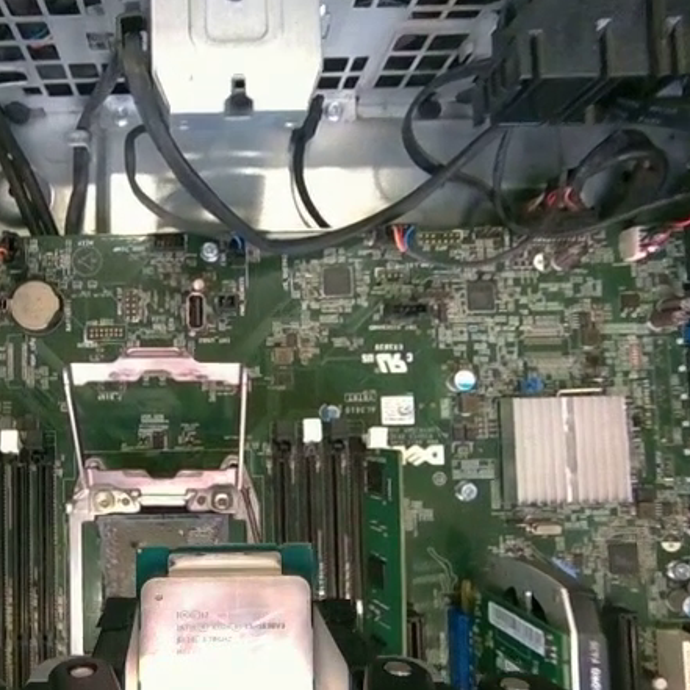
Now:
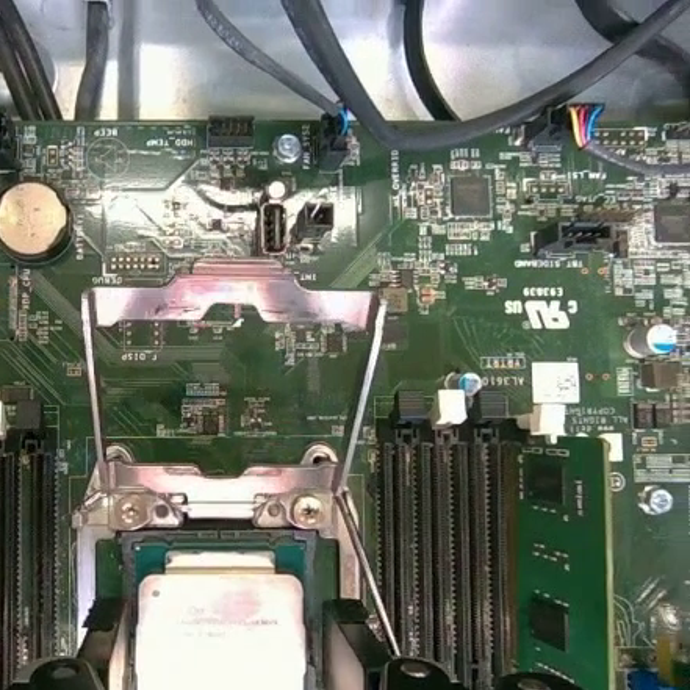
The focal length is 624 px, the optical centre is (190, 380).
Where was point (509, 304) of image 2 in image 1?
[364, 356]
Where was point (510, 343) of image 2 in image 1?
[366, 383]
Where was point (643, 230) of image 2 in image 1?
[459, 302]
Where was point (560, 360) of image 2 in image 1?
[401, 394]
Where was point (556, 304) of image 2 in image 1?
[398, 355]
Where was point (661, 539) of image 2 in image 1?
[469, 517]
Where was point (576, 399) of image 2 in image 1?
[412, 422]
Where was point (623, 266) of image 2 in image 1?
[445, 328]
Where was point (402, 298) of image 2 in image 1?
[289, 354]
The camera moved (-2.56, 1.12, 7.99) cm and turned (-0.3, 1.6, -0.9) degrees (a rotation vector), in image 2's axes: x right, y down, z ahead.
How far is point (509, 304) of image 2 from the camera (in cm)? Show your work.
Match in image 1: (364, 356)
Lens distortion: small
Corrected for the turn = (364, 356) rotated by (0.3, -1.6, 0.9) degrees = (346, 355)
Parallax in x = 346 - 509 = -163 px
Pixels from centre = 346 - 190 = 156 px
Depth = (focal length · move right - pixels from centre · move ahead) / parallax = (624 · (-2.56) - 156 · 7.99) / (-163) = (-1597.44 - 1246.44) / (-163) = -2843.88 / (-163) = 17.4 cm
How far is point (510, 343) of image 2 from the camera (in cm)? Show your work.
Match in image 1: (366, 383)
Lens distortion: small
Corrected for the turn = (366, 383) rotated by (0.3, -1.6, 0.9) degrees = (347, 382)
Parallax in x = 347 - 510 = -163 px
Pixels from centre = 347 - 190 = 157 px
Depth = (focal length · move right - pixels from centre · move ahead) / parallax = (624 · (-2.56) - 157 · 7.99) / (-163) = (-1597.44 - 1254.43) / (-163) = -2851.87 / (-163) = 17.5 cm
